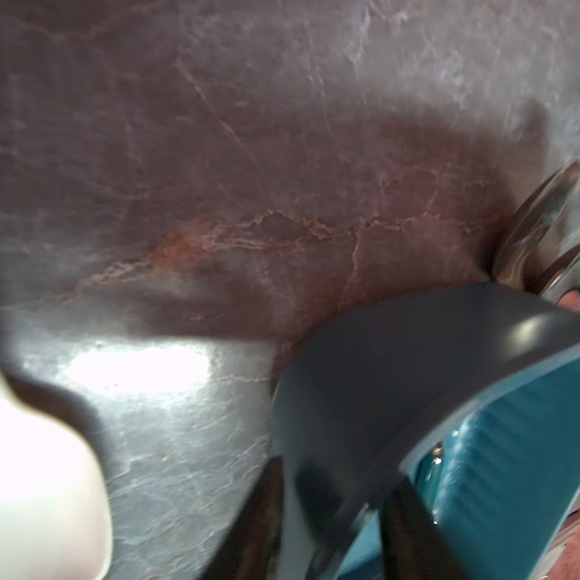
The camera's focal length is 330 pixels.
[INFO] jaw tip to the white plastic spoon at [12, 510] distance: 8.6 cm
